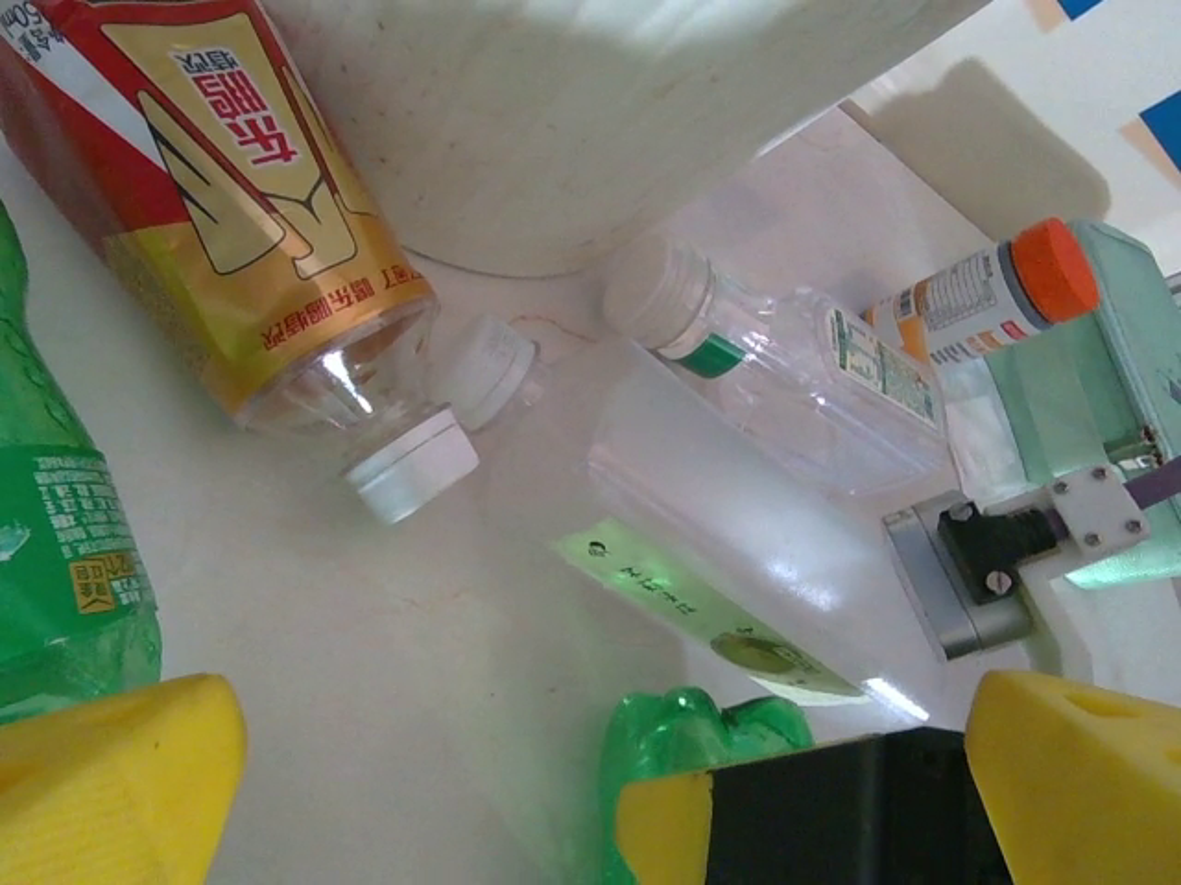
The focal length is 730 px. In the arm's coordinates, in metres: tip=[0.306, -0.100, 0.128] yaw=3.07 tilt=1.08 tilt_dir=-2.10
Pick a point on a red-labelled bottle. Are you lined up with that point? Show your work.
Red-labelled bottle: at (222, 222)
Spot straight below the gripper: (304, 753)
Gap right in the picture ≈ -0.052 m
Gap up in the picture ≈ 0.097 m
Picture right, in the arm's axes = (cos(yaw), sin(yaw)) = (cos(3.07), sin(3.07)) = (-0.997, 0.072)
Picture up, in the arm's axes = (-sin(yaw), cos(yaw)) = (-0.072, -0.997)
Move = gap right × picture right + gap up × picture up = -0.052 × (-0.997, 0.072) + 0.097 × (-0.072, -0.997) = (0.045, -0.100) m
New position = tip + move = (0.306, -0.100) + (0.045, -0.100) = (0.351, -0.200) m
Distance to move = √(0.045² + (-0.100)²) = 0.110 m
Lined up (within 0.02 m)? 0.110 ≥ 0.02, so no
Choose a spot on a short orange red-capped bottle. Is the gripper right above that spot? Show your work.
Short orange red-capped bottle: at (978, 295)
Spot straight below the gripper: (304, 753)
Gap right in the picture ≈ 0.279 m
Gap up in the picture ≈ 0.223 m
Picture right, in the arm's axes = (cos(yaw), sin(yaw)) = (cos(3.07), sin(3.07)) = (-0.997, 0.072)
Picture up, in the arm's axes = (-sin(yaw), cos(yaw)) = (-0.072, -0.997)
Move = gap right × picture right + gap up × picture up = 0.279 × (-0.997, 0.072) + 0.223 × (-0.072, -0.997) = (-0.294, -0.202) m
New position = tip + move = (0.306, -0.100) + (-0.294, -0.202) = (0.012, -0.302) m
Distance to move = √((-0.294)² + (-0.202)²) = 0.357 m
Lined up (within 0.02 m)? 0.357 ≥ 0.02, so no
